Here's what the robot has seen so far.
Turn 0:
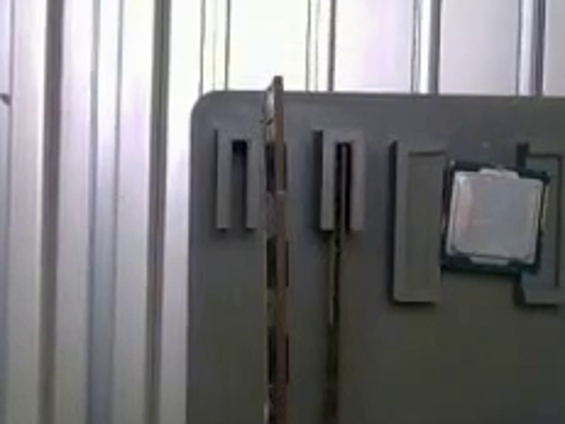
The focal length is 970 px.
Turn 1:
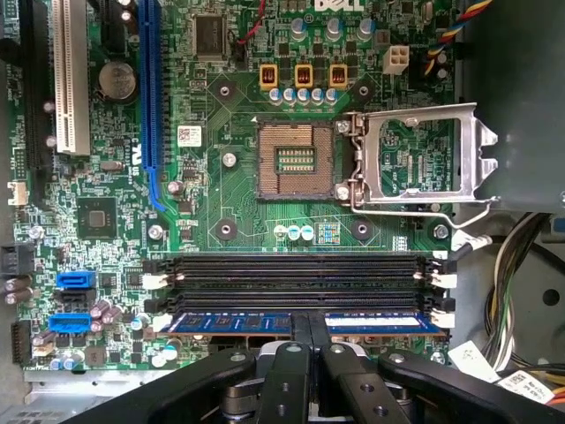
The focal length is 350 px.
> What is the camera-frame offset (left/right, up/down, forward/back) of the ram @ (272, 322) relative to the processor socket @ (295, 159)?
left 0.5 inches; down 3.4 inches; back 0.4 inches
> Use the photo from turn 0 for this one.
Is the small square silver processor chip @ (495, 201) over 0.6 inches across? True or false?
true
